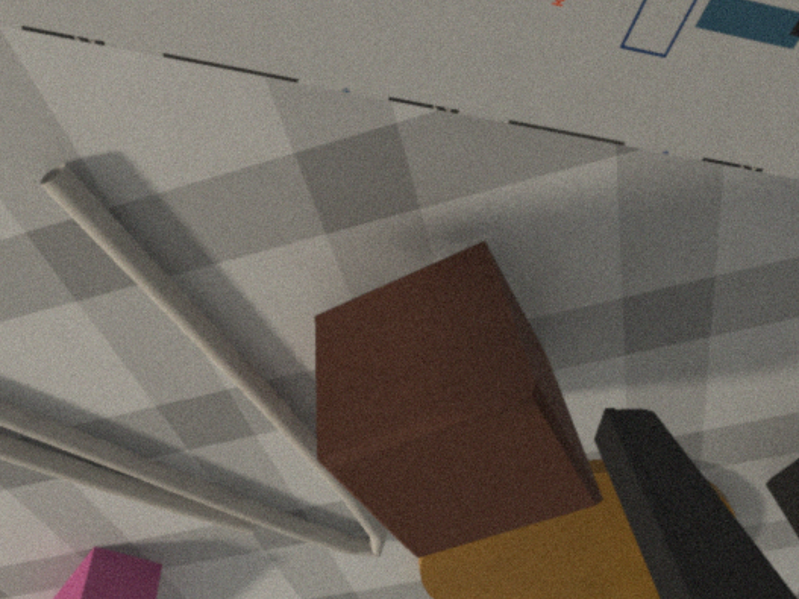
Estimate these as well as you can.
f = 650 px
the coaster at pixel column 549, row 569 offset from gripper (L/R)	Right by 7.9 cm
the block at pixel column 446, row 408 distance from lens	10.3 cm
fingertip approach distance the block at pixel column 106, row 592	2.6 cm
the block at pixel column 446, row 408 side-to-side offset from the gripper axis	Right by 2.7 cm
